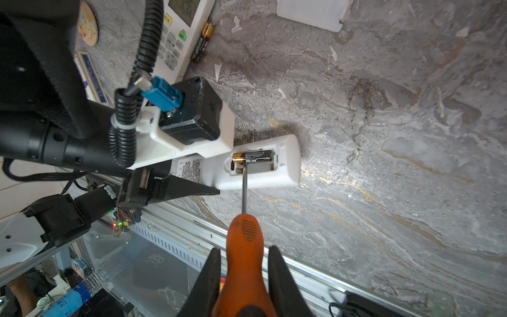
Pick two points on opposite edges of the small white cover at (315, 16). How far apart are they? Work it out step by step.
Actual span ≈ 5.8 cm
Opposite edges: (278, 16), (347, 16)
Span in the image = 347 - 278 = 69 px
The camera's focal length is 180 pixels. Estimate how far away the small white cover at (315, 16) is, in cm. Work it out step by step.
Distance = focal length × actual span / span in the image = 180 × 5.8 / 69 = 15.1 cm
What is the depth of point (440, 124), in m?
0.142
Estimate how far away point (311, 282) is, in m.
0.248
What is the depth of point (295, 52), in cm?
17.1
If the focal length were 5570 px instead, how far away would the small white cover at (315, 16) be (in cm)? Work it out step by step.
Distance = focal length × actual span / span in the image = 5570 × 5.8 / 69 = 468.2 cm
